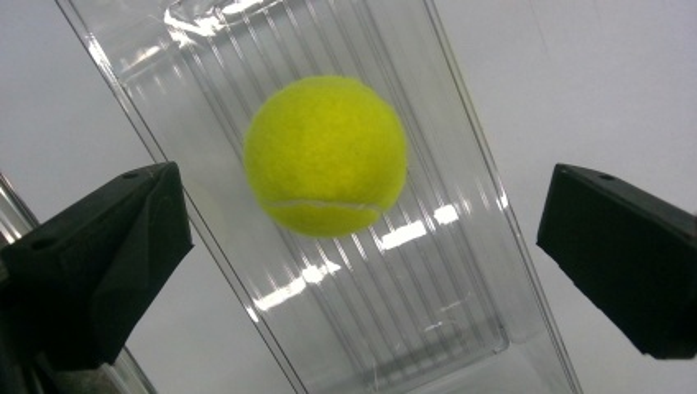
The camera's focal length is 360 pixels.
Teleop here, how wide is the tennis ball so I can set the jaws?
Approximately 6.1 centimetres.
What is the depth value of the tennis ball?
Estimated at 12.0 centimetres.
